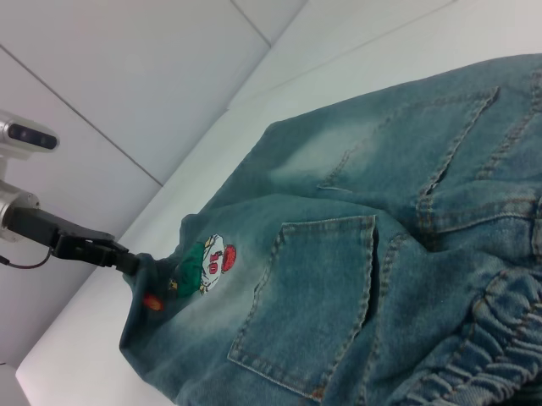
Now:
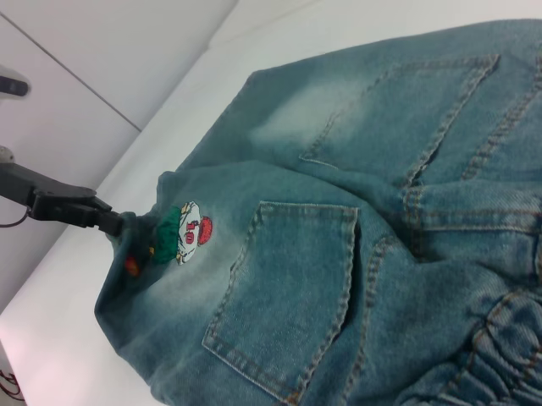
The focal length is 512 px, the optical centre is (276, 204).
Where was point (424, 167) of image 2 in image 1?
[435, 185]
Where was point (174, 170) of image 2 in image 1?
[196, 213]
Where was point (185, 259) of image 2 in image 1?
[208, 288]
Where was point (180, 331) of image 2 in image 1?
[205, 352]
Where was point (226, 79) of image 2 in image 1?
[245, 133]
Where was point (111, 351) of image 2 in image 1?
[137, 379]
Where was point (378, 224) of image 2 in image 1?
[393, 225]
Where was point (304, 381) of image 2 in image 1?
[328, 376]
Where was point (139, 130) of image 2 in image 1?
[161, 185]
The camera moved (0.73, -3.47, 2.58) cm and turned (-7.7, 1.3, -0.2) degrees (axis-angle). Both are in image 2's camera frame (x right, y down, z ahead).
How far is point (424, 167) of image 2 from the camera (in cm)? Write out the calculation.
Same point in image 1: (435, 185)
Lens distortion: small
Without the rotation = (435, 185) rotated by (7.7, -1.3, 0.2) degrees = (425, 116)
Disparity in y = 116 - 167 = -51 px
Pixels from centre = 116 - 204 = -88 px
Depth = (focal length · move down - pixels from centre · move ahead) / disparity = (512 · (-3.47) - (-88) · 2.58) / (-51) = (-1776.64 - (-227.04)) / (-51) = -1549.6 / (-51) = 30.4 cm
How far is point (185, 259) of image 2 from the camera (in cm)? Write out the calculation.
Same point in image 1: (208, 288)
Lens distortion: small
Without the rotation = (208, 288) rotated by (7.7, -1.3, 0.2) degrees = (197, 218)
Disparity in y = 218 - 259 = -41 px
Pixels from centre = 218 - 204 = 14 px
Depth = (focal length · move down - pixels from centre · move ahead) / disparity = (512 · (-3.47) - 14 · 2.58) / (-41) = (-1776.64 - 36.12) / (-41) = -1812.76 / (-41) = 44.2 cm
